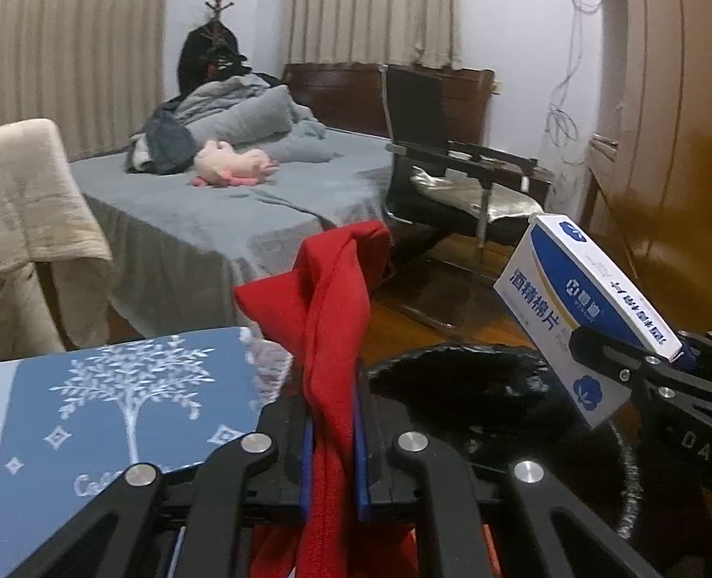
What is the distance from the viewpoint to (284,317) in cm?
12.3

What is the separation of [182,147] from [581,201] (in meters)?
2.328

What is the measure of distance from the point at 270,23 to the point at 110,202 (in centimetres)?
256.9

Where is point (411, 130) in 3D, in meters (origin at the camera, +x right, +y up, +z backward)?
(0.218, 0.596, -1.329)

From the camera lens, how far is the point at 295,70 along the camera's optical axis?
107.97 inches

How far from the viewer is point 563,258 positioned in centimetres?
16.6

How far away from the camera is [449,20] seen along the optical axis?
6.560 ft

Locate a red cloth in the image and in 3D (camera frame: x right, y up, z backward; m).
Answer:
(332,322), at (-0.007, -0.010, -0.110)

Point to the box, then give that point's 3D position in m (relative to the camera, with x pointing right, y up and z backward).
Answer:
(571, 309), at (0.107, -0.011, -0.164)

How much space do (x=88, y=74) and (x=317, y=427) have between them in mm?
2867

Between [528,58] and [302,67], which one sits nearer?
[528,58]

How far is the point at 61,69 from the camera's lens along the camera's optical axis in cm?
156.4

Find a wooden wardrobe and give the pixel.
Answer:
(700, 101)

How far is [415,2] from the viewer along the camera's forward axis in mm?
2047

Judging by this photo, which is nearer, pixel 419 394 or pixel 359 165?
pixel 419 394

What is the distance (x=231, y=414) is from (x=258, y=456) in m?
0.317

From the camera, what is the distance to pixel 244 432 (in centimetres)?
33.8

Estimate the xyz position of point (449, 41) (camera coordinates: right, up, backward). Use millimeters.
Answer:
(657, 1647, -2080)

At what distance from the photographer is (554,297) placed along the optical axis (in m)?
0.174

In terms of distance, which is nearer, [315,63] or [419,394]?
[419,394]
